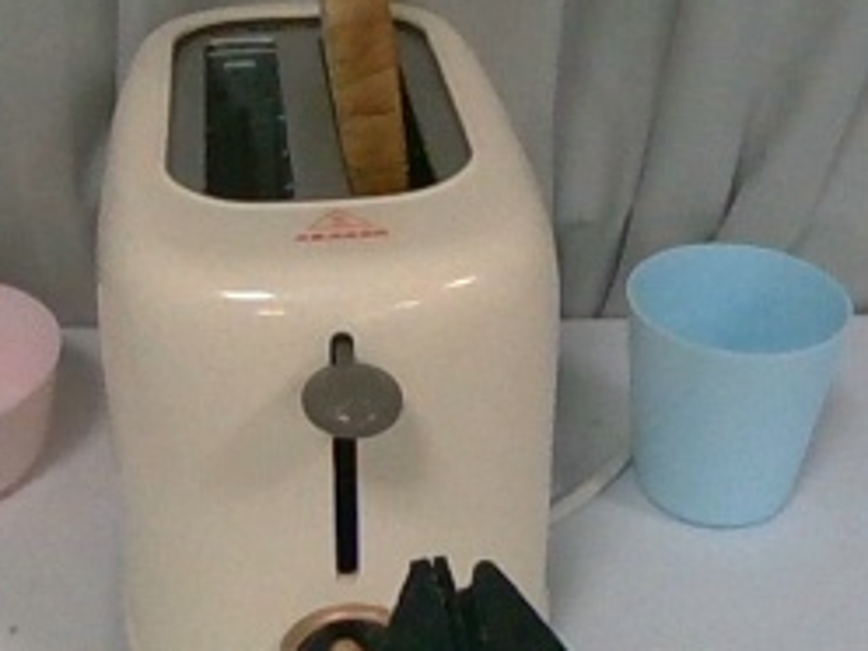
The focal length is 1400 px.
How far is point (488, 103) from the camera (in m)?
0.441
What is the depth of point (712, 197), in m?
0.571
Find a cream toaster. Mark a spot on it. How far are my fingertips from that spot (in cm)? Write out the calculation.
Where the fingertips would meet: at (395, 589), depth ≈ 10.0 cm
Cream toaster: at (327, 362), depth ≈ 34.9 cm
Forward = object depth - fingertip depth = 34.9 - 10.0 = 24.9 cm
Right of the fingertips ≈ 0.3 cm
Down from the fingertips ≈ -0.1 cm
Distance = √(forward² + right² + down²) = √(24.9² + 0.3² + (-0.1)²) = 24.9 cm
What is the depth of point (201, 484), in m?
0.369
